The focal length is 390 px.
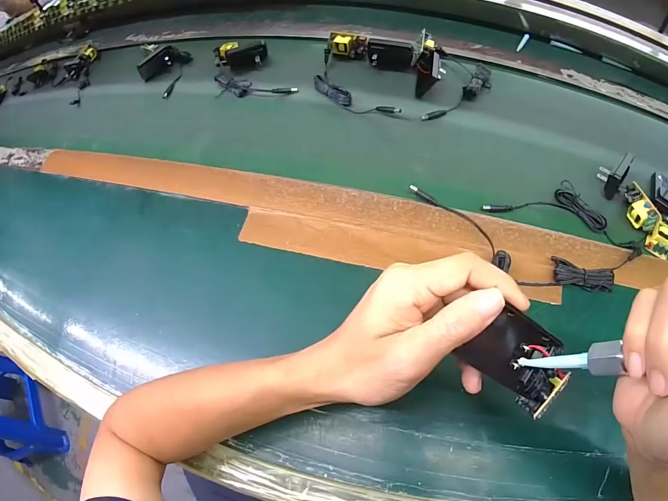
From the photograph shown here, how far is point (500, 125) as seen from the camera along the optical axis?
465 millimetres

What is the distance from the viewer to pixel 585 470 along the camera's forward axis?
0.267m

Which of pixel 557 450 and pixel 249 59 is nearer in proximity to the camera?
pixel 557 450

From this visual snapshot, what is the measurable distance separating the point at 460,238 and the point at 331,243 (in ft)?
0.442

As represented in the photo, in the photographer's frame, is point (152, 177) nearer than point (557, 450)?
No

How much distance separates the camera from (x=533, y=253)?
371mm

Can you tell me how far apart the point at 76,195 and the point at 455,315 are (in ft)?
1.921

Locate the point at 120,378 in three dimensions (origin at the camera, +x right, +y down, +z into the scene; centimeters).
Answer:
(-24.7, 13.7, 37.0)

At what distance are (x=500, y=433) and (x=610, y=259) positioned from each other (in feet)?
0.756

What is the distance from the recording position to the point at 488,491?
278 mm

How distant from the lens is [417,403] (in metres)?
0.327

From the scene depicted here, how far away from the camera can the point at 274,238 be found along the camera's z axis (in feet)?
1.385

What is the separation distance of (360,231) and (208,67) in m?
0.428

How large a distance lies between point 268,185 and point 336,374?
0.959 feet

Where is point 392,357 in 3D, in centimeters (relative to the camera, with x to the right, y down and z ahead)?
(2.9, 5.6, 19.6)

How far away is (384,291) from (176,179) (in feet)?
1.267

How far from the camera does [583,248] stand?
0.367 meters

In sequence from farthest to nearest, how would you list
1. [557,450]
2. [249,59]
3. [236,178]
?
1. [249,59]
2. [236,178]
3. [557,450]

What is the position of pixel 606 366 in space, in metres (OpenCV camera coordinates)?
(0.131, 0.058, 0.150)

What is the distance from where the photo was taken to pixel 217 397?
0.794 feet

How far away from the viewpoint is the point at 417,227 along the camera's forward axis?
0.405m

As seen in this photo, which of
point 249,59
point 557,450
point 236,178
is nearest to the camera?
point 557,450
